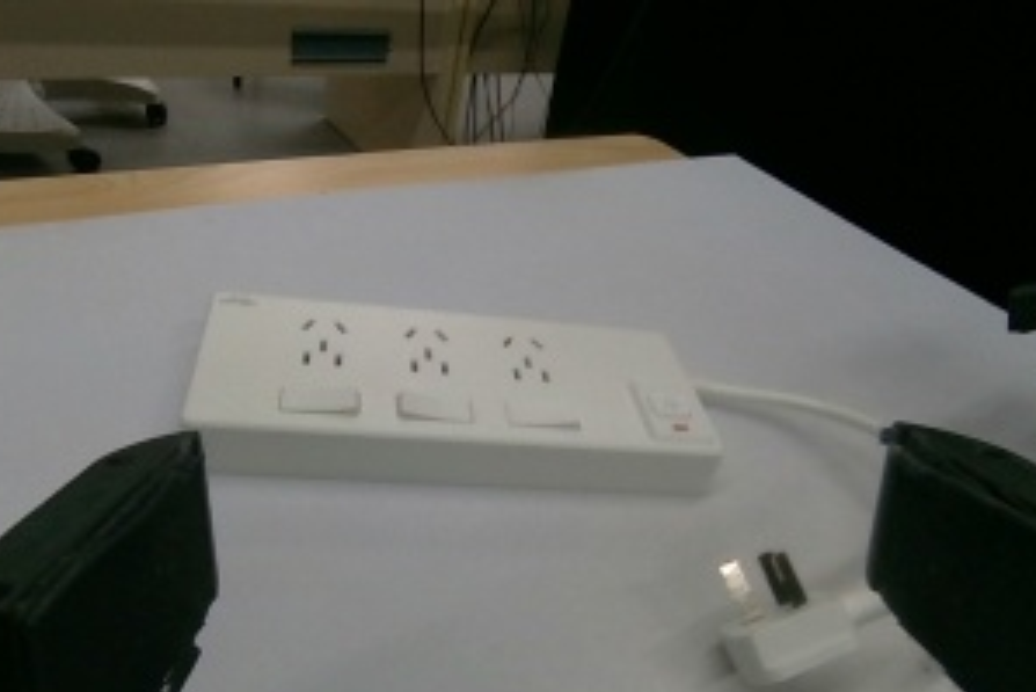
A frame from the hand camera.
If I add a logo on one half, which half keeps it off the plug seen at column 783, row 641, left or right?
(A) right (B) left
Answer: B
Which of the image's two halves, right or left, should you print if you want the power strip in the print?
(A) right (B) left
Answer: B
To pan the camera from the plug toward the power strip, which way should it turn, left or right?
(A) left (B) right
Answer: A
